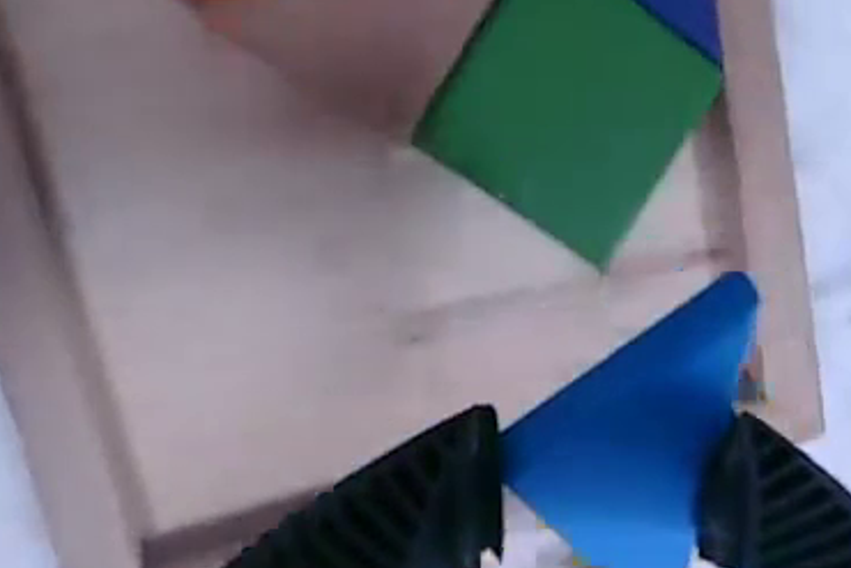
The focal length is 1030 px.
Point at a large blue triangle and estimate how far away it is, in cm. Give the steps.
Position in the image: (610, 456)
Endpoints: (544, 405), (712, 454)
Span in pixels = √((712 − 544)² + (454 − 405)²) = 175 px
Physical span ≈ 2.1 cm
Distance from the camera = focal length × physical span ÷ span in pixels = 1030 × 2.1 ÷ 175 = 12.4 cm
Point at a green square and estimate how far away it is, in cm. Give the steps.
Position in the image: (573, 97)
Endpoints: (504, 201), (634, 3)
Span in pixels = √((634 − 504)² + (201 − 3)²) = 237 px
Physical span ≈ 3.5 cm
Distance from the camera = focal length × physical span ÷ span in pixels = 1030 × 3.5 ÷ 237 = 15.2 cm
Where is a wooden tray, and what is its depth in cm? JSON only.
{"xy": [164, 456], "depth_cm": 15.3}
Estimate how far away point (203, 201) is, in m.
0.148
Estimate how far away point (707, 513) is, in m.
0.124
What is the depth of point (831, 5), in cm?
17.3
